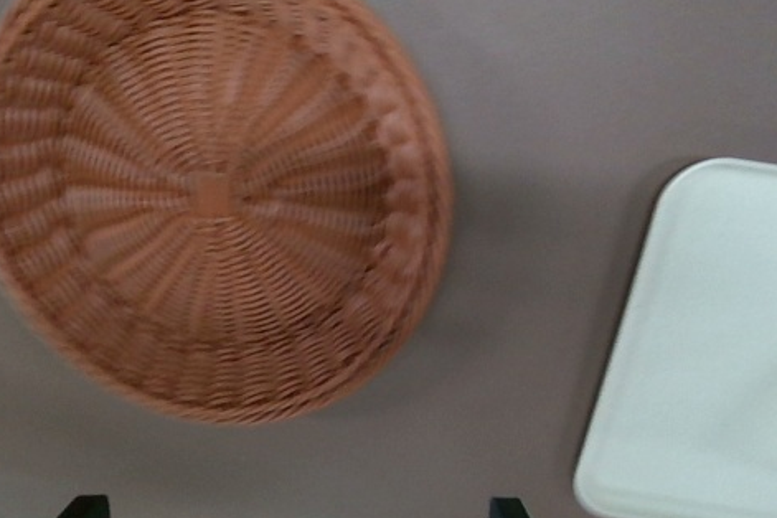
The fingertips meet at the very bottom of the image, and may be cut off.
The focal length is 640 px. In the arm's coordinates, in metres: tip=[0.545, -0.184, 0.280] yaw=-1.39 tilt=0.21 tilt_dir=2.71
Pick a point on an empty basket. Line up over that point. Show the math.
Empty basket: at (208, 175)
Spot straight below the gripper: (379, 247)
Gap right in the image ≈ -0.110 m
Gap up in the image ≈ 0.043 m
Image right, in the arm's axes = (cos(yaw), sin(yaw)) = (cos(-1.39), sin(-1.39)) = (0.180, -0.984)
Image up, in the arm's axes = (-sin(yaw), cos(yaw)) = (0.984, 0.180)
Move = gap right * image right + gap up * image up = -0.110 * (0.180, -0.984) + 0.043 * (0.984, 0.180) = (0.023, 0.116) m
New position = tip + move = (0.545, -0.184) + (0.023, 0.116) = (0.568, -0.068) m
Distance to move = sqrt(0.023^2 + 0.116^2) = 0.118 m
Already lined up (within 0.02 m)? 0.118 >= 0.02, so no
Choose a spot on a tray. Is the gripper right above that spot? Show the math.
Tray: at (728, 342)
Spot straight below the gripper: (379, 247)
Gap right in the image ≈ 0.232 m
Gap up in the image ≈ -0.068 m
Image right, in the arm's axes = (cos(yaw), sin(yaw)) = (cos(-1.39), sin(-1.39)) = (0.180, -0.984)
Image up, in the arm's axes = (-sin(yaw), cos(yaw)) = (0.984, 0.180)
Move = gap right * image right + gap up * image up = 0.232 * (0.180, -0.984) + (-0.068) * (0.984, 0.180) = (-0.025, -0.241) m
New position = tip + move = (0.545, -0.184) + (-0.025, -0.241) = (0.520, -0.425) m
Distance to move = sqrt((-0.025)^2 + (-0.241)^2) = 0.242 m
Lined up (within 0.02 m)? 0.242 >= 0.02, so no
